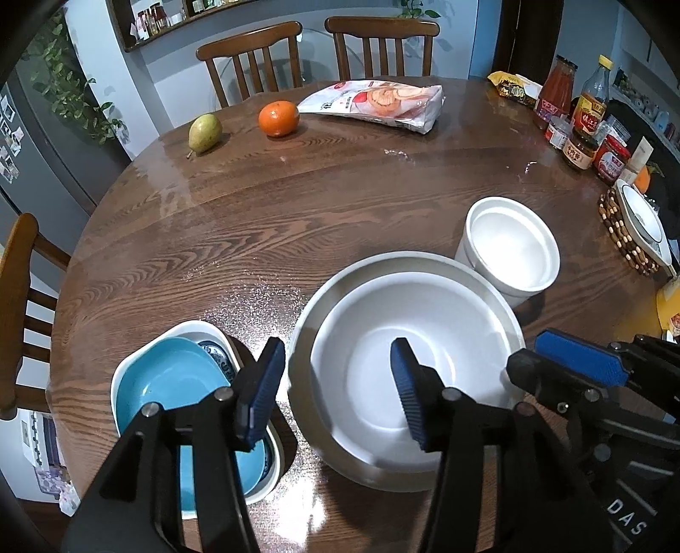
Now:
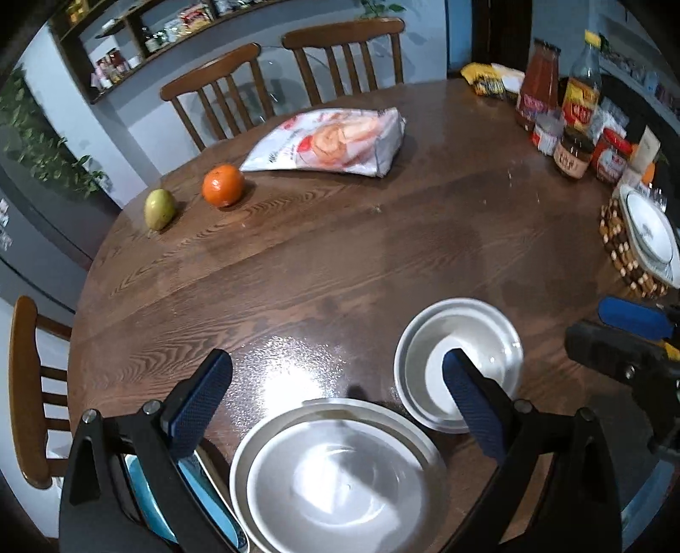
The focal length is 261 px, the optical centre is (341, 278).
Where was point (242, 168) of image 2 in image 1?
[298, 108]
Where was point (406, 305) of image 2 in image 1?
[451, 221]
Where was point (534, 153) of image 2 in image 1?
[547, 146]
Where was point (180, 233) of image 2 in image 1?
[225, 155]
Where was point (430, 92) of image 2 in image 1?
[460, 85]
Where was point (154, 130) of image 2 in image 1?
[180, 89]
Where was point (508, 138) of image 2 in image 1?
[525, 130]
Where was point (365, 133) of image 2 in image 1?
[417, 95]
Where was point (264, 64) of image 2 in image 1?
[301, 44]
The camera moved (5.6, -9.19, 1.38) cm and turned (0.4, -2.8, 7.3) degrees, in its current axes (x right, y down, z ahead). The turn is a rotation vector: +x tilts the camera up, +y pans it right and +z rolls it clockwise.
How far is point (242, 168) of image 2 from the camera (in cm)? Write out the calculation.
Same point in image 1: (298, 108)
Lens distortion: too large to triangulate
Depth by eye ≈ 34.5 cm
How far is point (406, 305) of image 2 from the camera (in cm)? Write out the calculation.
Same point in image 1: (451, 221)
Lens distortion: too large to triangulate
Depth by eye ≈ 22.0 cm
